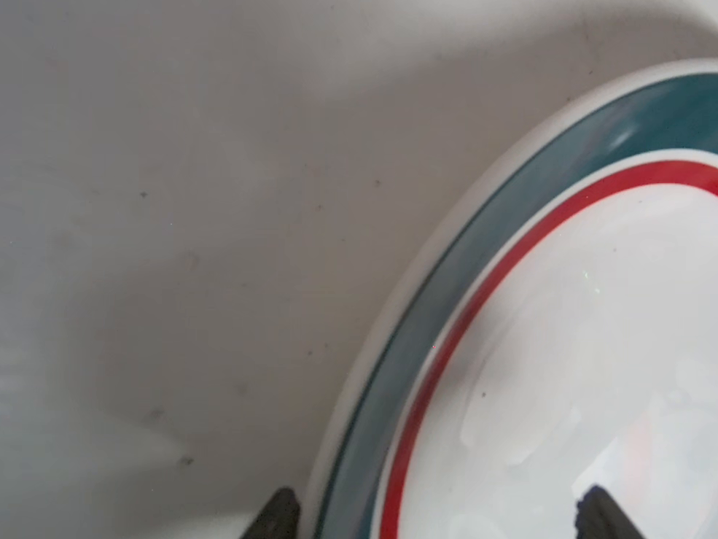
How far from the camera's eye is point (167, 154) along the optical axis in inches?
3.27

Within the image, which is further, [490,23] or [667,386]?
[667,386]

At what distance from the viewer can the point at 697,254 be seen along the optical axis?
0.400 feet

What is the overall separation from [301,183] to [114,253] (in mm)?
31

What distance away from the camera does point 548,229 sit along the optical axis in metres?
0.101

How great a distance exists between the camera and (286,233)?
0.304 ft

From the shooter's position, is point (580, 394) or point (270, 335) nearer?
point (270, 335)

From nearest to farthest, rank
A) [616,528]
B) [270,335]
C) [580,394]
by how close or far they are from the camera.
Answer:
[616,528] < [270,335] < [580,394]

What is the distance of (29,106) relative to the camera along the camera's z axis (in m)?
0.076

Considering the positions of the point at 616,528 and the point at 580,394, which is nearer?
the point at 616,528

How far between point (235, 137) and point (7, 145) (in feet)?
0.097

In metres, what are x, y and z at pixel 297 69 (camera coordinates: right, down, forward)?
(-0.010, -0.032, 0.085)

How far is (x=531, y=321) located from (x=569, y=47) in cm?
6.0

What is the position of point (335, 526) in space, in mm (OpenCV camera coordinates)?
(-3, 41, 90)

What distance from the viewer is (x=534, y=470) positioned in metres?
0.123

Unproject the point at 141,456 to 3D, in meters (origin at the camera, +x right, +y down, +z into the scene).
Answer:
(-0.037, 0.030, 0.096)

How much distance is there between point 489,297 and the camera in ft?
0.334

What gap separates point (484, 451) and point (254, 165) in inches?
3.11

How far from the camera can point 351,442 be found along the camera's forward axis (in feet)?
0.287

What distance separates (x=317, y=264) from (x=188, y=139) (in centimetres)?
3.0

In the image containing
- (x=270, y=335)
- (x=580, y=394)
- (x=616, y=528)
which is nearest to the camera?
(x=616, y=528)

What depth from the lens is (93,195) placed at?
81 mm

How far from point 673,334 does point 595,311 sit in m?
0.033
